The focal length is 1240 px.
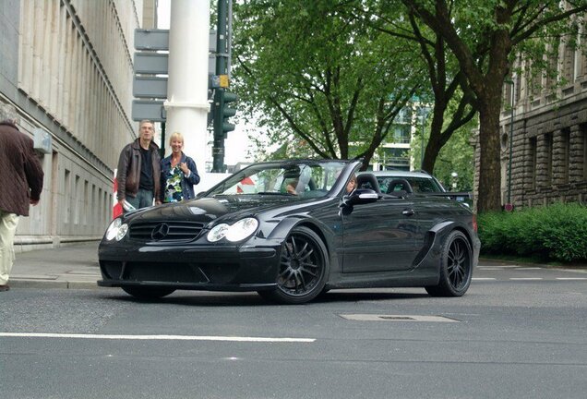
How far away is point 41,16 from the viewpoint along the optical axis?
29.1 meters

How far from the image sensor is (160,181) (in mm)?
14977

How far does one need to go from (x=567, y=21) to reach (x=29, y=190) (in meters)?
30.7

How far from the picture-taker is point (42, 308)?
9.99 meters

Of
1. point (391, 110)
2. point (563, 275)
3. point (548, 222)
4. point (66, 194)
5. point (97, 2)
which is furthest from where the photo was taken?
point (391, 110)

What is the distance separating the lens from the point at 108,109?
51219mm

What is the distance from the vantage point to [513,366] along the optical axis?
7.12m

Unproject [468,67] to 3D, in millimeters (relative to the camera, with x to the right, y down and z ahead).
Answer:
(4739, -3564, 33656)

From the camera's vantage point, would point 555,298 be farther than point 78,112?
No

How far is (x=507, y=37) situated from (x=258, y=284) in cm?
2476

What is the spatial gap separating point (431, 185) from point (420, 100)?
28728 millimetres

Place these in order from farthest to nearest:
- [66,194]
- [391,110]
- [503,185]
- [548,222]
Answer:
[503,185]
[391,110]
[66,194]
[548,222]

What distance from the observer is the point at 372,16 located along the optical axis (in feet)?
133

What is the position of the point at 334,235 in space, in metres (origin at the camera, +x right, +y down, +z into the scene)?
(0.38, 0.33, 11.55)

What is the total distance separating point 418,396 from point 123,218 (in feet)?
19.9

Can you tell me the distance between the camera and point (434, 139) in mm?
40625

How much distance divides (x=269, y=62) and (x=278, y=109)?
47.9 ft

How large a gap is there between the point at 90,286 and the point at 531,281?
25.4 feet

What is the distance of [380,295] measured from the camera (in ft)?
44.6

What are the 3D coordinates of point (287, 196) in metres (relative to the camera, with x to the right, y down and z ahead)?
(-0.06, -0.03, 11.81)

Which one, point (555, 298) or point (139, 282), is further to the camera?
point (555, 298)

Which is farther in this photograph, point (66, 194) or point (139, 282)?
point (66, 194)

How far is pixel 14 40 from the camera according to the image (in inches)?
971
